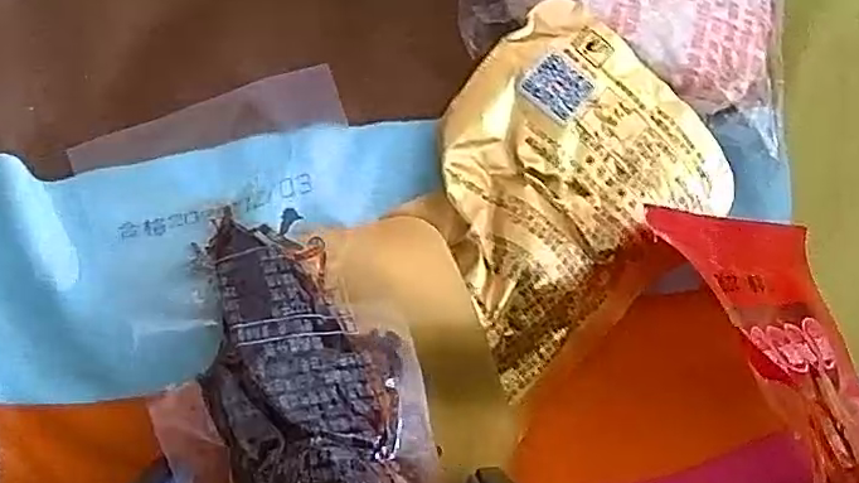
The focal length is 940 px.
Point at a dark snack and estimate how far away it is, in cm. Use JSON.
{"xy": [301, 394], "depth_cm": 15.0}
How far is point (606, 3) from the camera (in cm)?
20.0
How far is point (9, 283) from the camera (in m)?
0.165
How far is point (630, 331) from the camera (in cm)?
20.1
